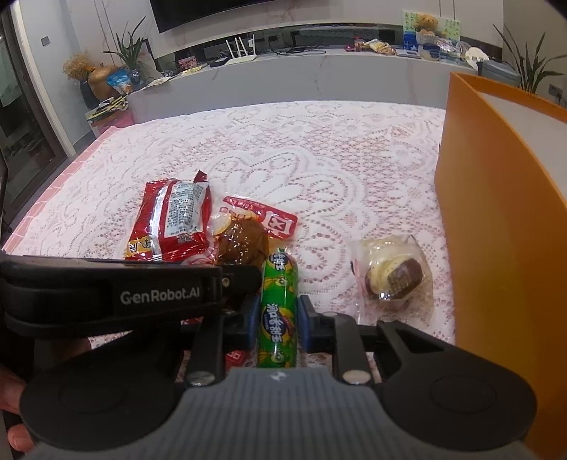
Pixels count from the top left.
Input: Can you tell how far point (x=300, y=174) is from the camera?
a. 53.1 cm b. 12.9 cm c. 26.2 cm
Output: c. 26.2 cm
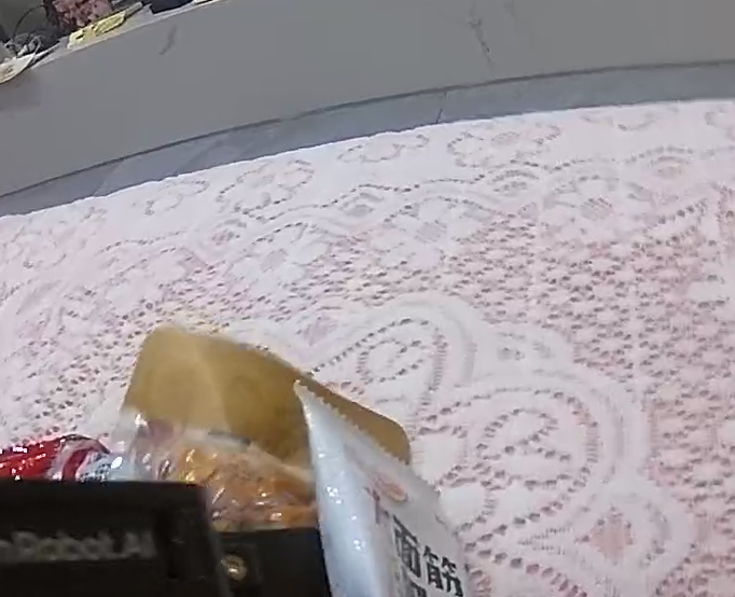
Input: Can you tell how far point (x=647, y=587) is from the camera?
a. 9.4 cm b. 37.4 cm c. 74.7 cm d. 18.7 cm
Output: d. 18.7 cm
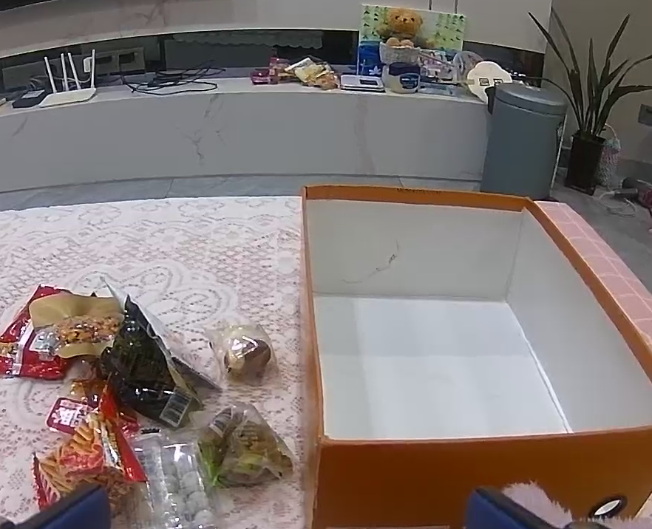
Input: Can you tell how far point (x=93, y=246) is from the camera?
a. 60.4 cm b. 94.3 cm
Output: a. 60.4 cm
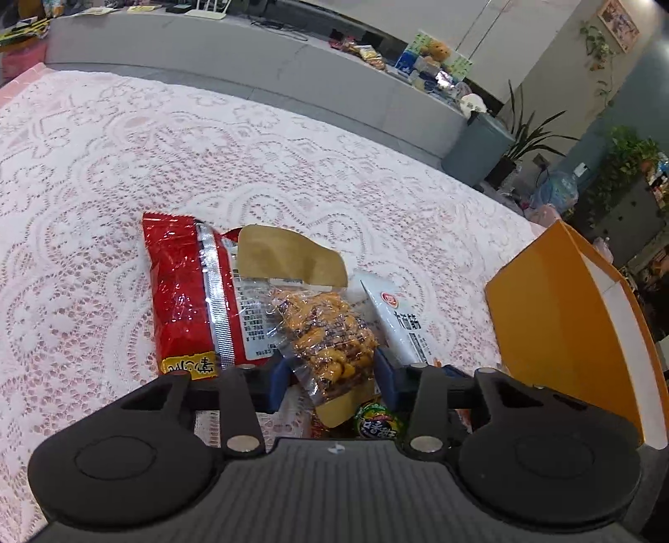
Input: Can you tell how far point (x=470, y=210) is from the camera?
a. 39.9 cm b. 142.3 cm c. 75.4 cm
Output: a. 39.9 cm
